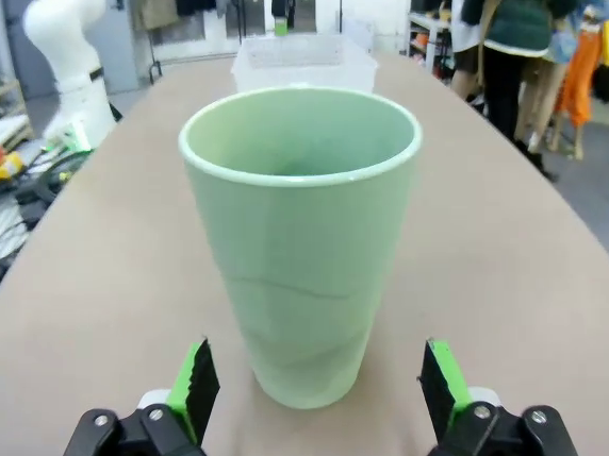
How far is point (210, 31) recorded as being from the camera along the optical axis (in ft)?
11.45

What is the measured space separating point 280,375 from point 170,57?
4183 mm

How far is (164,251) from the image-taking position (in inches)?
12.71

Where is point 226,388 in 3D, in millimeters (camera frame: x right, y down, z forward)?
(-49, 98, 221)

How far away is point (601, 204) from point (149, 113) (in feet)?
7.91

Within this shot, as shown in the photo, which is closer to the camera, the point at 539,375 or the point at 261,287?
the point at 261,287

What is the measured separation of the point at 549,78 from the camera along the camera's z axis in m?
1.72

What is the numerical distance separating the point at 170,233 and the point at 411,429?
0.26m

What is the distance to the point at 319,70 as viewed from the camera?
1.680ft

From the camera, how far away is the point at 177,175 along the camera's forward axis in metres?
0.42

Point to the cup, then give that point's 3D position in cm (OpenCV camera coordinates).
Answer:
(299, 238), at (-0.1, 0.3, 11.5)

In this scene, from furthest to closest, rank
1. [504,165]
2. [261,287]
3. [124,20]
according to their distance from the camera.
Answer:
[124,20] → [504,165] → [261,287]

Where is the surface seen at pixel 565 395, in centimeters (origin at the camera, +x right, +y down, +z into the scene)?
(17.4, 11.2, 19.9)

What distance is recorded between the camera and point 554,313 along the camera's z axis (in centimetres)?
25.5

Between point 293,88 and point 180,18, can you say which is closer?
point 293,88

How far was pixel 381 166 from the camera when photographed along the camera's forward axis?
0.355ft

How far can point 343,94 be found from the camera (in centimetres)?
16.2

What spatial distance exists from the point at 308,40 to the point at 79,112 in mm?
513
